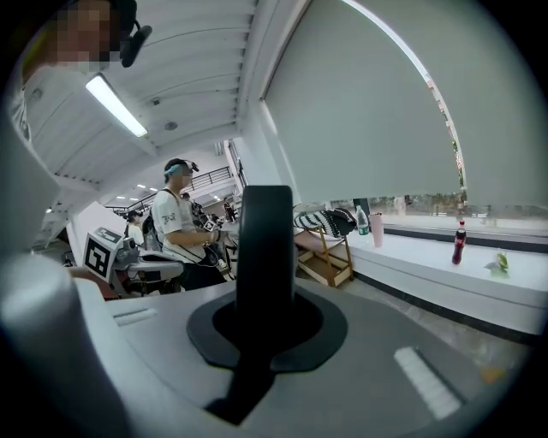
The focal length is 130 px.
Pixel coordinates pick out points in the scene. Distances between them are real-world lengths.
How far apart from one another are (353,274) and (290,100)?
1.986m

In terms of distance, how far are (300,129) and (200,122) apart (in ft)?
6.756

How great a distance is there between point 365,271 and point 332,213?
609mm

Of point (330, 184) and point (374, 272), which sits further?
point (330, 184)

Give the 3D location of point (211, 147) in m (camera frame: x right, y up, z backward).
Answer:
(-3.369, 3.666, -6.181)

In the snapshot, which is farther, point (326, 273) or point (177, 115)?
point (177, 115)

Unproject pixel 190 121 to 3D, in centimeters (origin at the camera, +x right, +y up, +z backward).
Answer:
(-154.8, 173.0, -184.3)

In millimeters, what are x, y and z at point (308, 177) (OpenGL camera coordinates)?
(431, 461, -1531)

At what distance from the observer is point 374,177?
78.6 centimetres

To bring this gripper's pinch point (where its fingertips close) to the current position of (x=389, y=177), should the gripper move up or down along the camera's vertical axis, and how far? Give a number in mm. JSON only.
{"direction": "up", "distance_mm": 304}

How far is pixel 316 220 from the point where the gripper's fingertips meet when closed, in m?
0.899

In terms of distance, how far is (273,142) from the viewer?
5.799ft

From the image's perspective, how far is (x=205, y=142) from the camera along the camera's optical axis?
93.24 inches

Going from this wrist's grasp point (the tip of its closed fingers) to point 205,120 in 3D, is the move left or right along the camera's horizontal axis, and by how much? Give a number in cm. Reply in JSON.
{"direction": "left", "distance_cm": 131.3}

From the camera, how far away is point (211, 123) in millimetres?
2176

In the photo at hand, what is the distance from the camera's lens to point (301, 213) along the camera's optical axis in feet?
3.798

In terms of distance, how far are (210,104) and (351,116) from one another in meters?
2.238

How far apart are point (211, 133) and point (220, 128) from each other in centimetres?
22.8

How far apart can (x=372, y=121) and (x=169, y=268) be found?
3.886 feet

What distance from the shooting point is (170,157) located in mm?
2211

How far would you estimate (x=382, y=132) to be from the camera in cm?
59.3

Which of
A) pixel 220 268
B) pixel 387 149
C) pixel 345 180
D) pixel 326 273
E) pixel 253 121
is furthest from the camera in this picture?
pixel 220 268

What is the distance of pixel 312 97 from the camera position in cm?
93.4

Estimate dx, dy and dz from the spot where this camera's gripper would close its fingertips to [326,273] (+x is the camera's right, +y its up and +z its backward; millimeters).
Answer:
(543, -542, -1083)

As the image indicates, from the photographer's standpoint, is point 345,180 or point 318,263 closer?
point 345,180

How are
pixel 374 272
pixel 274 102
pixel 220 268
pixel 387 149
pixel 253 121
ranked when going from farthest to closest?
pixel 220 268 → pixel 253 121 → pixel 274 102 → pixel 374 272 → pixel 387 149

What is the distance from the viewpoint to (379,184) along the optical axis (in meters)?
0.766
